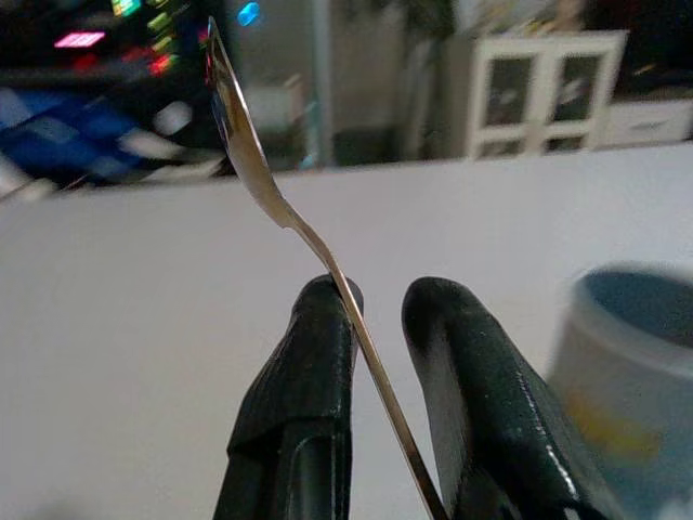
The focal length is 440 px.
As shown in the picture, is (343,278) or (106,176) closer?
(343,278)

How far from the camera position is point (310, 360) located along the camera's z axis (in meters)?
0.069

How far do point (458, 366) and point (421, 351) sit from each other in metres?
0.022

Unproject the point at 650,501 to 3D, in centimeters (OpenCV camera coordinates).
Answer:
(11.8, 9.5, 17.3)

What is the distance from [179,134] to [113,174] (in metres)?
0.169

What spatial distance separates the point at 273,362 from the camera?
72 mm

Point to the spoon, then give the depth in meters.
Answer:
(283, 216), 0.107 meters

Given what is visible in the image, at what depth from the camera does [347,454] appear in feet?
0.211

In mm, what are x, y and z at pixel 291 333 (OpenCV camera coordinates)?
(-11, 13, 78)

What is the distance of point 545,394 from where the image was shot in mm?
64

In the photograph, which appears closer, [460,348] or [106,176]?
[460,348]

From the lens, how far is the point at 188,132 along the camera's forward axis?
86.0 cm

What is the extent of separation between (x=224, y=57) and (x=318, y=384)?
83 mm

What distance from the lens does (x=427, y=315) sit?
0.086 metres

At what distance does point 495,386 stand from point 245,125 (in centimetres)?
7.7

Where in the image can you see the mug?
(628,379)

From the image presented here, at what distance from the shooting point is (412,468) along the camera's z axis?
0.084 meters

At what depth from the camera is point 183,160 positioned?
0.768m
